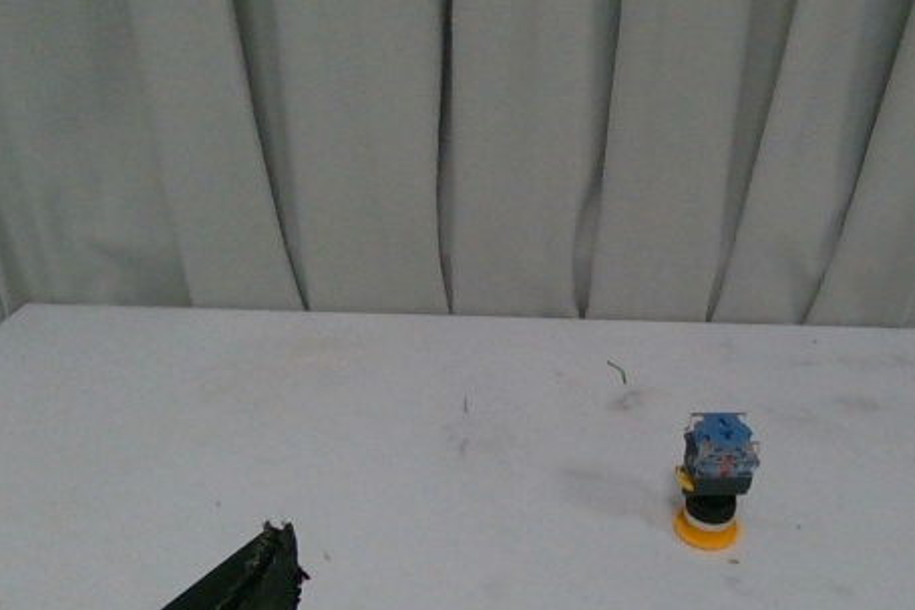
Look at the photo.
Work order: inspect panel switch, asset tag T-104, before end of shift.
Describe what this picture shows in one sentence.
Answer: A small electrical-looking part with a blue top and an orange-yellow round base stands on a smudged white surface in front of a pleated grey curtain, with a dark pointed tip poking in at the bottom.
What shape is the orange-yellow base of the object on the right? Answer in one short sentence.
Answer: It is round, like a disc.
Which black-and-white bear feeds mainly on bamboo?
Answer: The giant panda
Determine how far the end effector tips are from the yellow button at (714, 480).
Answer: about 35.3 cm
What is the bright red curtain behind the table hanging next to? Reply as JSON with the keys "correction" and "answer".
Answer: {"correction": "The curtain is grey, not bright red.", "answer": "It hangs next to the far edge of the white table."}
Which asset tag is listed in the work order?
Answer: T-104
